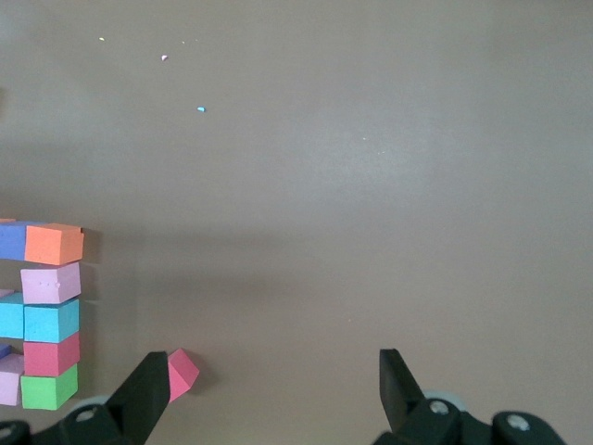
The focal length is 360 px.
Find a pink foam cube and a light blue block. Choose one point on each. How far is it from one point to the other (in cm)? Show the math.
Pink foam cube: pixel (48, 285), depth ~ 59.7 cm
Light blue block: pixel (50, 324), depth ~ 60.5 cm
Offset across the image ~ 6.8 cm
Depth offset = 60.5 - 59.7 = 0.8 cm
Total distance = sqrt(offset across the image**2 + depth offset**2) = sqrt(6.8**2 + 0.8**2) = 6.8 cm
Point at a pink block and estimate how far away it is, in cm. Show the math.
Position in the image: (46, 359)
Opposite edges: (49, 343), (56, 376)
Size in pixels = sqrt((56 - 49)**2 + (376 - 343)**2) = 34 px
Actual size ~ 5.9 cm
Depth = focal length * actual size / size in pixels = 360 * 5.9 / 34 = 62.5 cm
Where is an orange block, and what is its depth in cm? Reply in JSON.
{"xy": [54, 245], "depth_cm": 58.6}
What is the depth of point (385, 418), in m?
0.67
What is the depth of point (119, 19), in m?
0.61
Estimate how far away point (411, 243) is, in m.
0.64
